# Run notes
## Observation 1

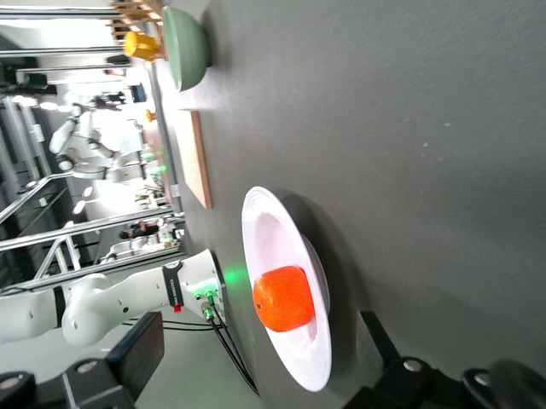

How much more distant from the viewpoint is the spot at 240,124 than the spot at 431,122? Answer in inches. 11.6 inches
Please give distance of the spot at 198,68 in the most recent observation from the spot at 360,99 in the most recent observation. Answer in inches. 15.5 inches
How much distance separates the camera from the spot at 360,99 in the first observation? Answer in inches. 8.6 inches
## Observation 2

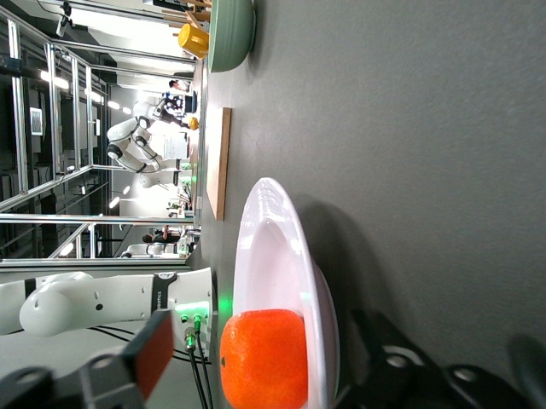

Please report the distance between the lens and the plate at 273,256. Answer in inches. 10.9 inches
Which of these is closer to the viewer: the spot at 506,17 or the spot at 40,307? the spot at 506,17
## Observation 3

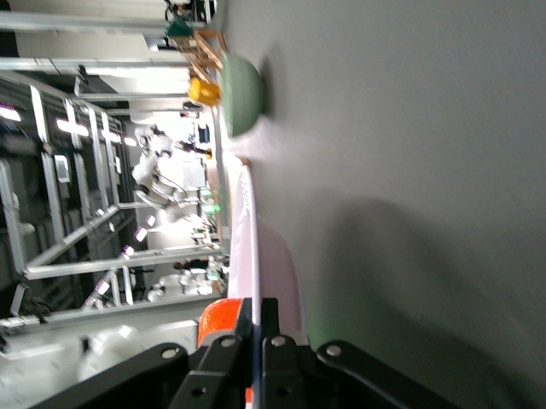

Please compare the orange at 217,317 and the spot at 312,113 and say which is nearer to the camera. the orange at 217,317
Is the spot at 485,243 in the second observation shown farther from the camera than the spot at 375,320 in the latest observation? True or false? false
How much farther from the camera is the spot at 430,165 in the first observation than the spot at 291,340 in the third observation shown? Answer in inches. 2.2 inches
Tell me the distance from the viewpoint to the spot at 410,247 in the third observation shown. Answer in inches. 6.8 inches
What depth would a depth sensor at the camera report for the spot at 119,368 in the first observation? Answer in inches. 4.4 inches
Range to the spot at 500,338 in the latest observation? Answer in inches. 4.8 inches
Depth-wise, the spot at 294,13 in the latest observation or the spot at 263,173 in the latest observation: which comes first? the spot at 294,13 in the latest observation
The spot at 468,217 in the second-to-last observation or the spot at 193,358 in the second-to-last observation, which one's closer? the spot at 468,217 in the second-to-last observation
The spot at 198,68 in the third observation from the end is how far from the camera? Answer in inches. 21.0 inches
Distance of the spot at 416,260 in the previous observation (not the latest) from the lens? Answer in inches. 5.1 inches
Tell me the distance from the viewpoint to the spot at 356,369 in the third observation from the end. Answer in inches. 11.6 inches
